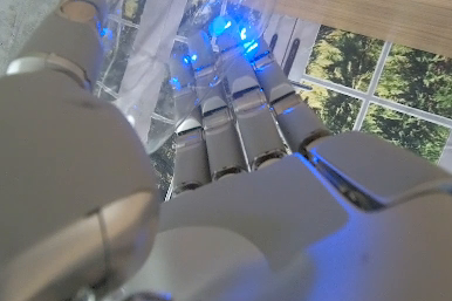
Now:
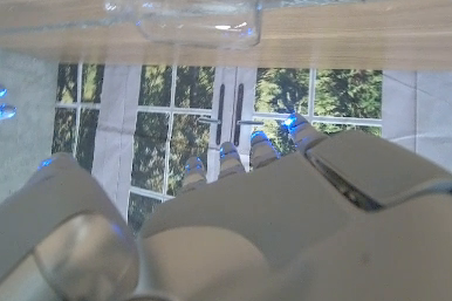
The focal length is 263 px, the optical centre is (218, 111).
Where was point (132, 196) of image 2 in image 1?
[154, 121]
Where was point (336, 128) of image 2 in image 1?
[396, 116]
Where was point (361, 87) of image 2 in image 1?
[442, 78]
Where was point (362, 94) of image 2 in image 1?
[440, 86]
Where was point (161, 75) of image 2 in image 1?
[209, 5]
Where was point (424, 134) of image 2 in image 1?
out of view
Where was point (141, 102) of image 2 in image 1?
[180, 31]
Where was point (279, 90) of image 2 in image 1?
[340, 57]
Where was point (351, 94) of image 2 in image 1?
[427, 83]
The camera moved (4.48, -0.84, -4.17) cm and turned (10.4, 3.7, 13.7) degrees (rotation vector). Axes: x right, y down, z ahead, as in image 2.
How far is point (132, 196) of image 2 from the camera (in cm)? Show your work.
Same point in image 1: (154, 121)
Lens distortion: small, but non-square pixels can throw off triangulation
Depth by eye ≈ 67.8 cm
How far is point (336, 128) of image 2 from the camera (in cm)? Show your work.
Same point in image 1: (396, 116)
Lens distortion: small
With the camera's turn undone = (396, 116) rotated by (-10.4, -3.7, -13.7) degrees = (375, 123)
Disparity in x = 375 - 336 = 39 px
Pixels from centre = 375 - 218 = 157 px
Depth = (focal length × move right - pixels from centre × move ahead) / disparity = (263 × 4.48 - 157 × (-4.17)) / 39 = (1178.24 - (-654.69)) / 39 = 1832.93 / 39 = 47.0 cm
